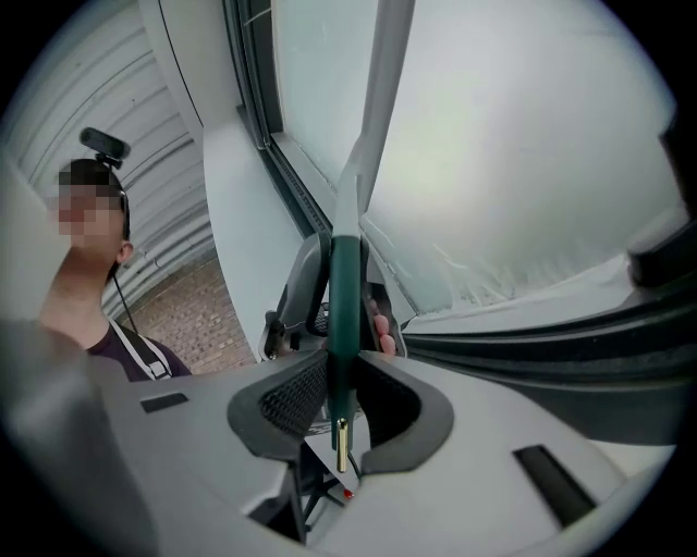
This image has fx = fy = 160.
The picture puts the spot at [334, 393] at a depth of 9.3 cm.
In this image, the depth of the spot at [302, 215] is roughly 42.2 cm.
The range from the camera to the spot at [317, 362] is 8.7 cm.
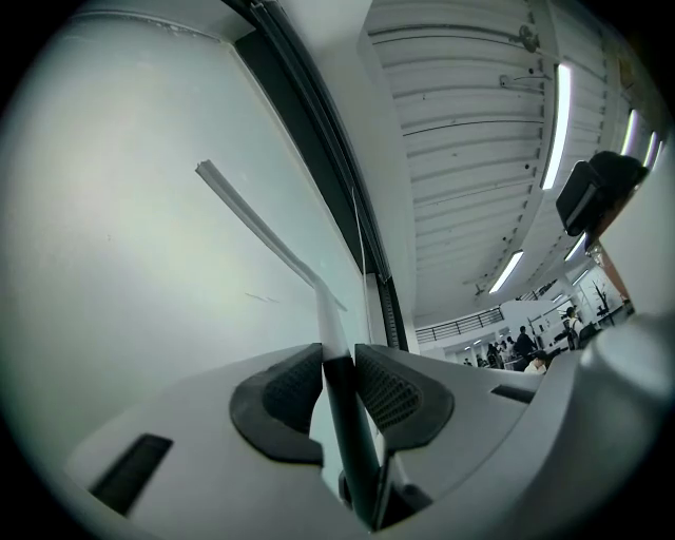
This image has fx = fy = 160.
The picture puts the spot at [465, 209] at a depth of 149.0 cm.
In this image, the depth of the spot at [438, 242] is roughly 186.5 cm.
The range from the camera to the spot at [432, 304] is 309.9 cm.
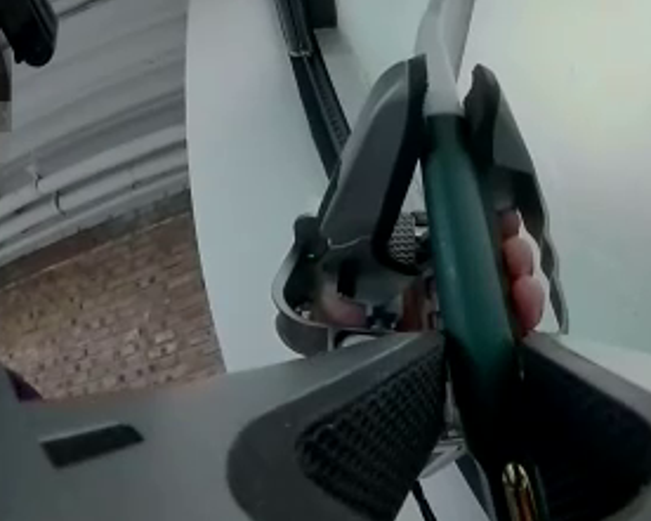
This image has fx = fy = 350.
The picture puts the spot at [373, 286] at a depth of 17.8 cm.
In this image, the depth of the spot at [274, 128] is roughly 69.2 cm.
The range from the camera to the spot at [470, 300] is 10.0 cm.
